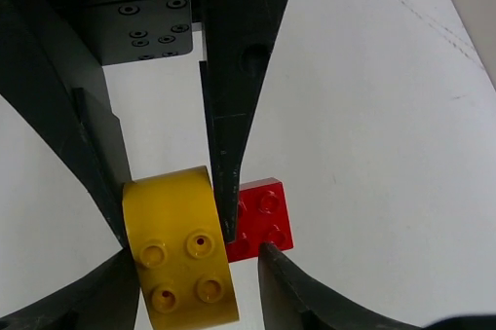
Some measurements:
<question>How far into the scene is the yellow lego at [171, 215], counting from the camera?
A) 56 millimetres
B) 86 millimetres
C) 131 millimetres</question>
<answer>C) 131 millimetres</answer>
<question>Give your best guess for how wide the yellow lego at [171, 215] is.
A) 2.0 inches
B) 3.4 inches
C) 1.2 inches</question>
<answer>C) 1.2 inches</answer>
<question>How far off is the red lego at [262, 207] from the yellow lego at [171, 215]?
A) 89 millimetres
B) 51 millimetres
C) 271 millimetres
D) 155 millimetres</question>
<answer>B) 51 millimetres</answer>
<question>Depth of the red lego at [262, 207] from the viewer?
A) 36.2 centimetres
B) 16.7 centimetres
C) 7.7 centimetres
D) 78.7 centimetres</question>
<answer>B) 16.7 centimetres</answer>
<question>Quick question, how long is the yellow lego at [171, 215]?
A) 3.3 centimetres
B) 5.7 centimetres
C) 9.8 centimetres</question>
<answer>B) 5.7 centimetres</answer>
